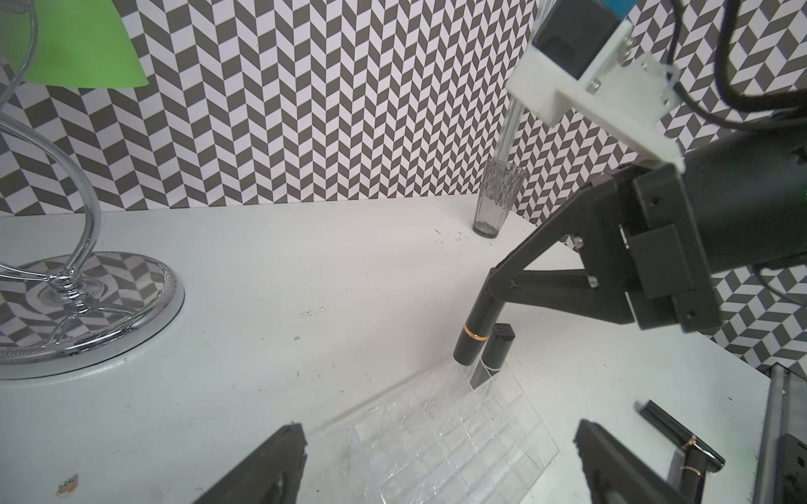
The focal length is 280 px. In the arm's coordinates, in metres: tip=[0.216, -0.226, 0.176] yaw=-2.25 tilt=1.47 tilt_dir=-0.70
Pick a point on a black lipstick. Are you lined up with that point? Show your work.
Black lipstick: pixel (474, 336)
Spot straight below the gripper: below the image
Error right in the image ≈ 0.056 m
Error up in the image ≈ 0.116 m
Image right, in the arm's axes = (cos(yaw), sin(yaw)) = (cos(-2.25), sin(-2.25)) = (-0.628, -0.778)
Image up, in the arm's axes = (-sin(yaw), cos(yaw)) = (0.778, -0.628)
Move = error right × image right + error up × image up = 0.056 × (-0.628, -0.778) + 0.116 × (0.778, -0.628) = (0.055, -0.116) m
Goal = tip + move = (0.216, -0.226) + (0.055, -0.116) = (0.271, -0.342) m
Distance to move = √(0.055² + (-0.116)²) = 0.128 m
Lined up (within 0.02 m)? 0.128 ≥ 0.02, so no
